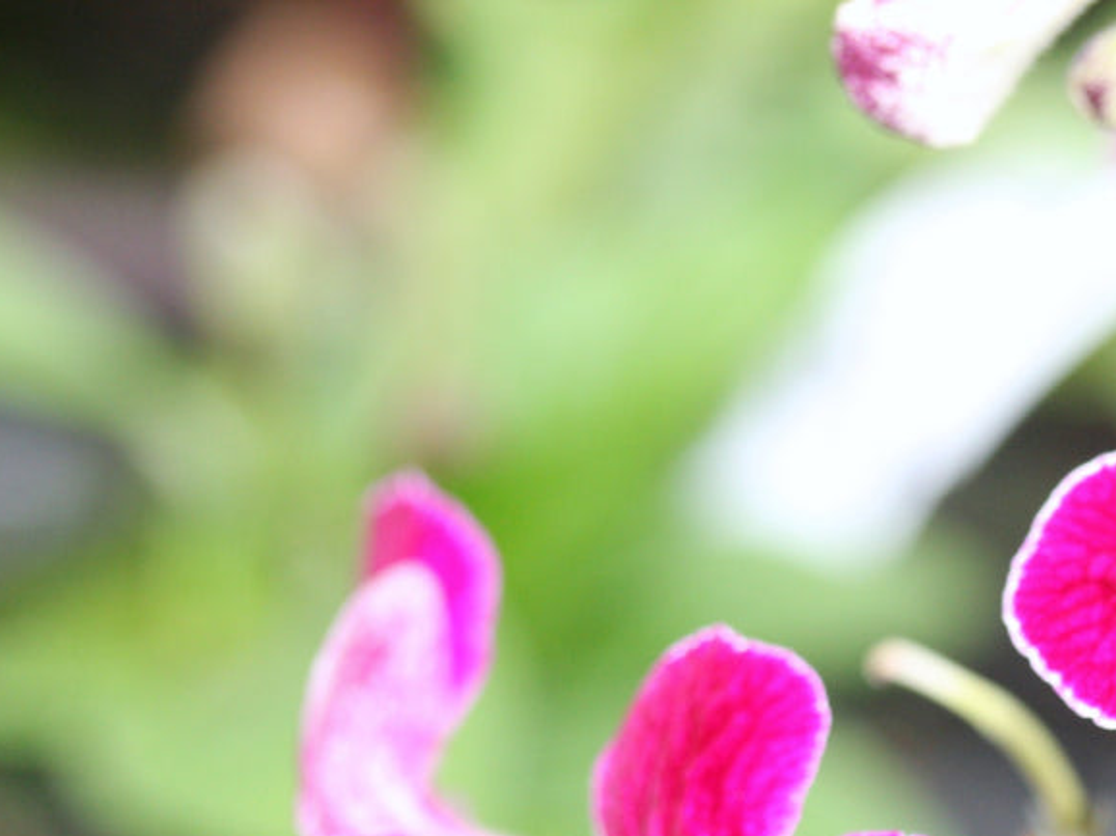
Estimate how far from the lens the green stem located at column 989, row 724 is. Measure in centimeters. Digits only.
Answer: 20.8
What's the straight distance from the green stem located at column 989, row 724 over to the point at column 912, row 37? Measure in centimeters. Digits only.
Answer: 3.7
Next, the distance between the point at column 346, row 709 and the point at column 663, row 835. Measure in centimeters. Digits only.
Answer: 2.4
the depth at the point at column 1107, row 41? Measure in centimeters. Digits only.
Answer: 19.2
